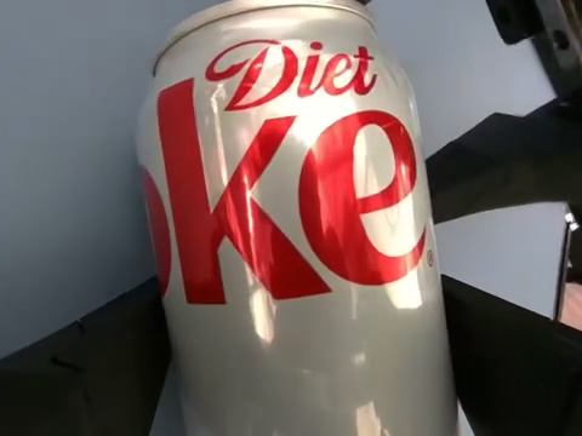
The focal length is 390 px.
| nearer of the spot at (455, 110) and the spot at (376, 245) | The spot at (376, 245) |
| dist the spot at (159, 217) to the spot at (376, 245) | 4.4 cm |
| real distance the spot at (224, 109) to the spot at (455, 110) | 24.5 cm |
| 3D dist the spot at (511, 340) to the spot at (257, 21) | 7.7 cm |
